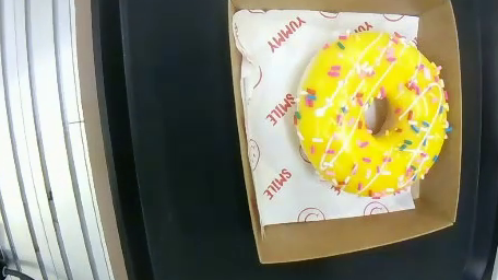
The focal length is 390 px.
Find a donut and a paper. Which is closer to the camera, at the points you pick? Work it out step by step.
Donut: pixel (365, 67), depth: about 19.4 cm
Paper: pixel (277, 42), depth: about 21.8 cm
Comparison: 19.4 < 21.8
Answer: donut
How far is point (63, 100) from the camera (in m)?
0.34
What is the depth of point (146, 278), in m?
0.24
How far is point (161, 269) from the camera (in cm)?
24.1
